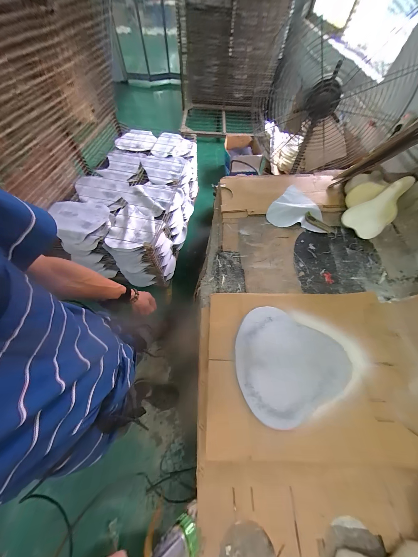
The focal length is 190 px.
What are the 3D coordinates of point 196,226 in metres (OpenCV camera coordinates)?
(-0.130, -0.549, 1.980)

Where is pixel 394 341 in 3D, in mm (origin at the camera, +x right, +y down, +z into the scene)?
(636, 214, 649)

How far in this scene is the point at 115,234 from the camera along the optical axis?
1083 mm

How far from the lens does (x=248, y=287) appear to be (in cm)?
75.9

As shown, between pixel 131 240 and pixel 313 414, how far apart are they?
1.068m

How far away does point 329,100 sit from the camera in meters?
0.872

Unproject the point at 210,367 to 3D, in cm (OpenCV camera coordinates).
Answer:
(0.6, 28.4, 61.7)

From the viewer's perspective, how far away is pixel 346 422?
0.535m

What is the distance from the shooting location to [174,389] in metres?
1.250

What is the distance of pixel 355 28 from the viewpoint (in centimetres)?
70.4

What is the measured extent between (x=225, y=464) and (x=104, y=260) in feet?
4.028

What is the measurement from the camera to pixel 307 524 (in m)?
0.468

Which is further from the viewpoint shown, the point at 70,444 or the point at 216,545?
the point at 216,545

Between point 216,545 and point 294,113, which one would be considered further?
point 294,113

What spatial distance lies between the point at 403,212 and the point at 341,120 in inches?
21.64

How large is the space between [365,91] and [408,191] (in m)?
0.469

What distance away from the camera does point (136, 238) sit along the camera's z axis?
109.7 centimetres

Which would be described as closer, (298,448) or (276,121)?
(298,448)

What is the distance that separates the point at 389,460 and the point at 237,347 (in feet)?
1.541

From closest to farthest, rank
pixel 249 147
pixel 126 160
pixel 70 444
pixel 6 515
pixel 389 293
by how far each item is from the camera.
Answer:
pixel 70 444
pixel 389 293
pixel 6 515
pixel 126 160
pixel 249 147

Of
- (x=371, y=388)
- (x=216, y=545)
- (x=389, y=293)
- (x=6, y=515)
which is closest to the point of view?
(x=216, y=545)

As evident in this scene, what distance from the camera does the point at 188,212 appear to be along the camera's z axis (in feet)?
5.461

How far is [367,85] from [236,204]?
0.742 m
